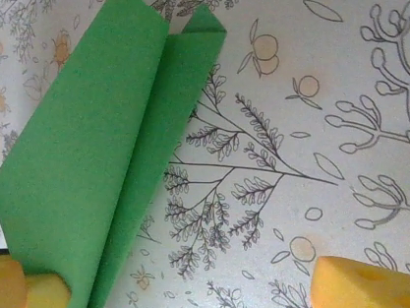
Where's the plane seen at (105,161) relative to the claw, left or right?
left
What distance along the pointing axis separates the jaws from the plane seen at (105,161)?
6.6 cm
